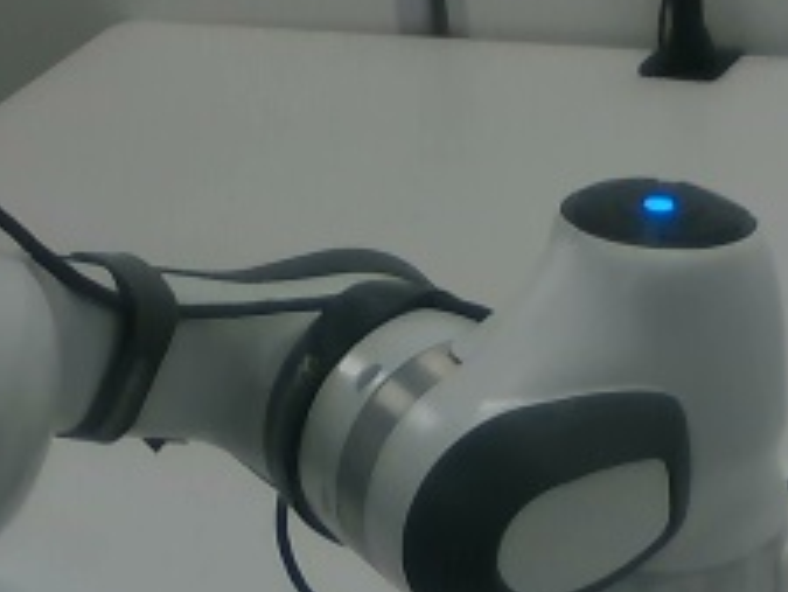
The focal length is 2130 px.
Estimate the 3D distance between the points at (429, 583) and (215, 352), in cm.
12.1
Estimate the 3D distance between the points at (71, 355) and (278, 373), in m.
0.086
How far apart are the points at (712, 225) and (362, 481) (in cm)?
14.8
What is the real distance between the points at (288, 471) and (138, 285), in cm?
8.9
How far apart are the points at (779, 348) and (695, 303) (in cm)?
5.1
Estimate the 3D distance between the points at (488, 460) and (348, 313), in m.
0.099
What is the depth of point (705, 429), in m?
0.748
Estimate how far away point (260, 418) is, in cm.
78.0
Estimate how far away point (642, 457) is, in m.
0.719
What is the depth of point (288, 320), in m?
0.776
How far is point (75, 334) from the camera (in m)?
0.715
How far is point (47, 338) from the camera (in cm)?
61.7
